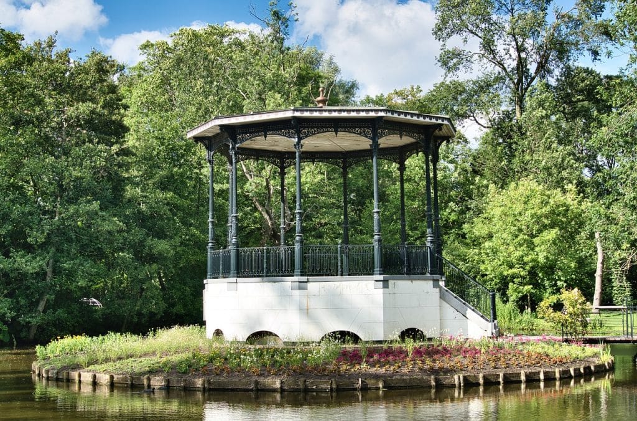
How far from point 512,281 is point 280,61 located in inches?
823

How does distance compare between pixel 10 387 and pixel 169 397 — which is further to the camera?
pixel 10 387

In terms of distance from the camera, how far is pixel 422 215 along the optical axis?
41.0 metres

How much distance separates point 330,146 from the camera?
26.9 metres

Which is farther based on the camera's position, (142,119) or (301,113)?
(142,119)

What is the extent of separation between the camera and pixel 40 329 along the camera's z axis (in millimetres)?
37781

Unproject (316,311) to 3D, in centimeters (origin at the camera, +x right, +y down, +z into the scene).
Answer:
(-5, 303, 2134)

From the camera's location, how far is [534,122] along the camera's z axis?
4131cm

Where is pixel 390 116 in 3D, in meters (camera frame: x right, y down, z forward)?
(2.21, -2.90, 21.91)

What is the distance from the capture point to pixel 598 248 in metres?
42.8

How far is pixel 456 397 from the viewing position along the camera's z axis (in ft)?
51.5

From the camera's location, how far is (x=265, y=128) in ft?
74.5

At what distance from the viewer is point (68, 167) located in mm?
36344

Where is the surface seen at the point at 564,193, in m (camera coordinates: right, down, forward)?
(13.72, -0.92, 39.75)

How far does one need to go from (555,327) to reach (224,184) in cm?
2144

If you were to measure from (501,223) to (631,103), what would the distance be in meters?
8.59

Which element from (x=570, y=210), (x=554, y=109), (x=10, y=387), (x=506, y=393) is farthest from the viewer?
(x=554, y=109)

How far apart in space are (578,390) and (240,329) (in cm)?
1006

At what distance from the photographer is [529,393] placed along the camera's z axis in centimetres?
1598

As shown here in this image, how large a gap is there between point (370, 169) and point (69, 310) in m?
20.0

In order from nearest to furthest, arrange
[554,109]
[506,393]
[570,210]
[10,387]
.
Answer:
[506,393] < [10,387] < [570,210] < [554,109]

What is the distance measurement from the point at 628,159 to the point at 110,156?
26.5 metres

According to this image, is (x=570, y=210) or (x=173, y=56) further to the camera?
(x=173, y=56)
